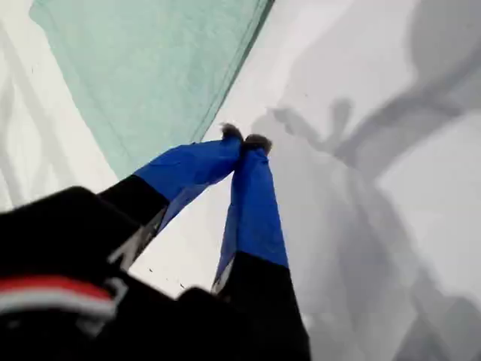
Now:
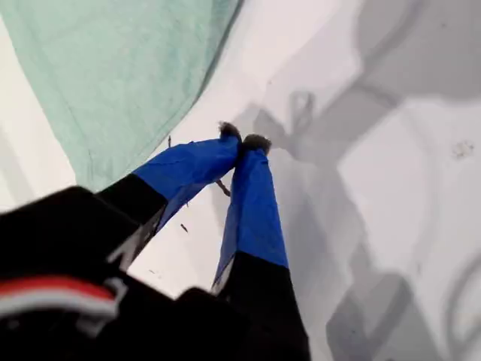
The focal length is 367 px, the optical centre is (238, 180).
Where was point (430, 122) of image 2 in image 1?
out of view
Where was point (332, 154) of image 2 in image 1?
[372, 167]
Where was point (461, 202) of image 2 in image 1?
out of view
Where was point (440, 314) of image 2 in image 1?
out of view
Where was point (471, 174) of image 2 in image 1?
out of view
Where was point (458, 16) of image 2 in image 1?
out of view
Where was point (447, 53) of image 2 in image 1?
out of view
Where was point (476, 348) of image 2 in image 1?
out of view
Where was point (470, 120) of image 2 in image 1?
out of view
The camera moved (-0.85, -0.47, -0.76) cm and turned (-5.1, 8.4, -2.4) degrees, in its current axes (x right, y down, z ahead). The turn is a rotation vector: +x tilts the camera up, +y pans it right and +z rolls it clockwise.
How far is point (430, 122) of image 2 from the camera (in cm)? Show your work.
Match in image 1: out of view, so can't triangulate
Depth by eye ≈ 12.4 cm
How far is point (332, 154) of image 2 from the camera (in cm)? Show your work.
Match in image 1: (372, 167)
Lens distortion: small
Without the rotation = (372, 167) rotated by (5.1, -8.4, 2.4) degrees = (315, 140)
Parallax in x = 315 - 332 = -17 px
Pixels from centre = 315 - 238 = 77 px
Depth = (focal length · move right - pixels from centre · move ahead) / parallax = (367 · (-0.85) - 77 · (-0.76)) / (-17) = (-311.95 - (-58.52)) / (-17) = -253.43 / (-17) = 14.9 cm
